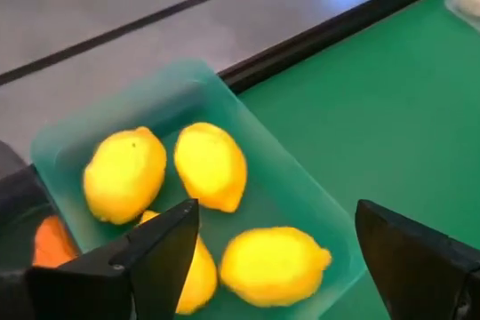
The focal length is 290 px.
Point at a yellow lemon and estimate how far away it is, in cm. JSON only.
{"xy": [276, 261], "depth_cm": 17.0}
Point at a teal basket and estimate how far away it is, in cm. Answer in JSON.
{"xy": [181, 97], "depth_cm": 22.8}
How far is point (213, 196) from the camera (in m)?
0.200
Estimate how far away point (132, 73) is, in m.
0.305
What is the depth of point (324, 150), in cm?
26.3
